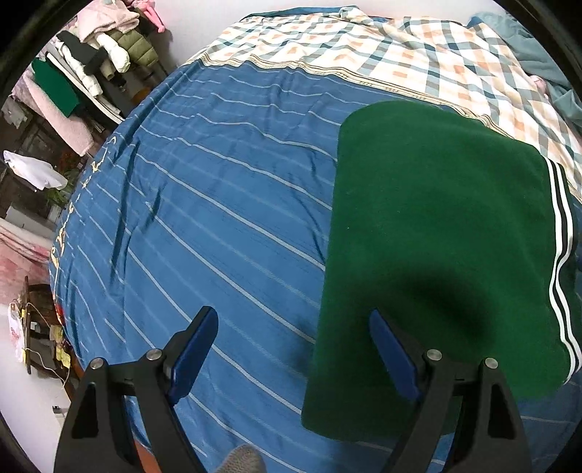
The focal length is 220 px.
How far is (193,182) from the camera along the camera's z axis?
288 mm

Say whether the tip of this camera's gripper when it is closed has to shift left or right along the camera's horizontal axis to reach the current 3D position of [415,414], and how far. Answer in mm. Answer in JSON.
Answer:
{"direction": "right", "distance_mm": 35}

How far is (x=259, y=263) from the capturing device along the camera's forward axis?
22.6cm

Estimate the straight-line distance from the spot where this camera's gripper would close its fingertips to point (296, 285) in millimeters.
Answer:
81

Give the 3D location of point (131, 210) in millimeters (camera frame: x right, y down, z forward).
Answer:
(-275, -62, 304)

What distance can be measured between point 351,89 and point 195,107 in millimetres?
322

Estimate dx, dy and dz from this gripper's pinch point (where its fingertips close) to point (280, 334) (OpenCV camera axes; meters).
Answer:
(-0.010, 0.047, 0.067)

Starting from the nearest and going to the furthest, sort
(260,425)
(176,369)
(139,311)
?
(176,369) < (260,425) < (139,311)

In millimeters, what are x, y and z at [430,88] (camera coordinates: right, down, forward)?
(256, -294, 275)

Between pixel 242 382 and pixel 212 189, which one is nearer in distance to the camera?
pixel 242 382

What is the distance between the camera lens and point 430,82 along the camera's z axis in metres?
0.282

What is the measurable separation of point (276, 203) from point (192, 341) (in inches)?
7.56

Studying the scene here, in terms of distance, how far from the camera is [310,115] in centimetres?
28.9

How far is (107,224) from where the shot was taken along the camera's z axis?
31.8 cm

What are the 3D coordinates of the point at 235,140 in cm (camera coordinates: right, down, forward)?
(-8.6, -15.9, 30.0)

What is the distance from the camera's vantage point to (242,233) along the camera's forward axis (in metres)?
0.243

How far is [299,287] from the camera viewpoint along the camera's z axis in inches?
8.28

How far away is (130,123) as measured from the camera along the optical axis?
415mm

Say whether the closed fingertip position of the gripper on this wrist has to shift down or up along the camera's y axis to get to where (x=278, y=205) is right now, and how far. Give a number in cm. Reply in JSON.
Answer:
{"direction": "up", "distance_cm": 8.0}

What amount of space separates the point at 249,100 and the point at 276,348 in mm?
401

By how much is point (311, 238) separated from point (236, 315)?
108 mm

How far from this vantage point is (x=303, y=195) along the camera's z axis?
9.58 inches

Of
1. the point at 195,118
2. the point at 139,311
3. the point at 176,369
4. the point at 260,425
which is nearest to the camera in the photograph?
the point at 176,369

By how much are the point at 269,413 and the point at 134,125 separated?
0.661 metres

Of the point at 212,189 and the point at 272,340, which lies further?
the point at 212,189

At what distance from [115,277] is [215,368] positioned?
0.734 feet

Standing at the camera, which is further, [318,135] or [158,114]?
[158,114]
